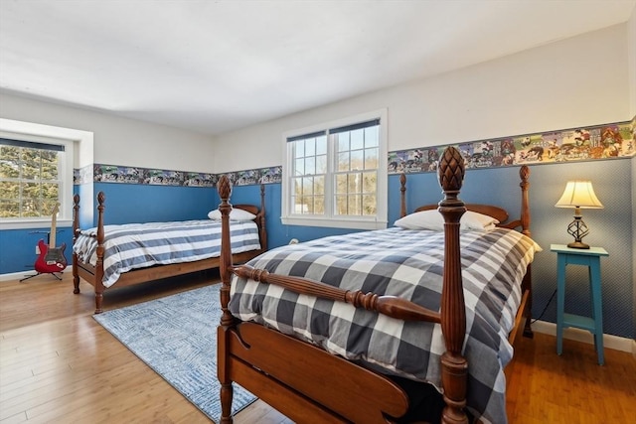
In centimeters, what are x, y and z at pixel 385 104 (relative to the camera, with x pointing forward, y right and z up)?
(326, 76, 122)

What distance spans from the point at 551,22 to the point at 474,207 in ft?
4.84

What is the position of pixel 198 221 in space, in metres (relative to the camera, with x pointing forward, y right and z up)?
(4.46, -1.86, -0.15)

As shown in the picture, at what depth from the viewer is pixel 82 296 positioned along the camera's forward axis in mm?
3197

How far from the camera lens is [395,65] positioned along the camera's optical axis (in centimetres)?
273

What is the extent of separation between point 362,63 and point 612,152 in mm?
2098

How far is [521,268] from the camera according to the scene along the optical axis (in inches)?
64.1

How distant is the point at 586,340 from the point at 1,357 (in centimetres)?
423

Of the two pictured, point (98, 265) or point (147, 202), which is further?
point (147, 202)

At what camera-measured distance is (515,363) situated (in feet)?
6.31

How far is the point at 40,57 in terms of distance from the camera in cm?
260

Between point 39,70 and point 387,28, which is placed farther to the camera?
point 39,70

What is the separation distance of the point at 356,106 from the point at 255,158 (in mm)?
1973

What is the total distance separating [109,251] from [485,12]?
12.3ft

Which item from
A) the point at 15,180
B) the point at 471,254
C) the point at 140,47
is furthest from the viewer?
the point at 15,180

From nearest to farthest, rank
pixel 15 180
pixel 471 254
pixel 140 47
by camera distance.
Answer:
1. pixel 471 254
2. pixel 140 47
3. pixel 15 180

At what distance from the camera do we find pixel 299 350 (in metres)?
1.04

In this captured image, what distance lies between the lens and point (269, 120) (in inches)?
177

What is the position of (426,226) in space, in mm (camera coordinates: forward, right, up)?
(2365, 899, -123)

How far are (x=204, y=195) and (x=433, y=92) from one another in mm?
4228

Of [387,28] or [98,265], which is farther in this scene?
[98,265]

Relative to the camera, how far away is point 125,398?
154 cm

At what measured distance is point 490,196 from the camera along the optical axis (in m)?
2.62
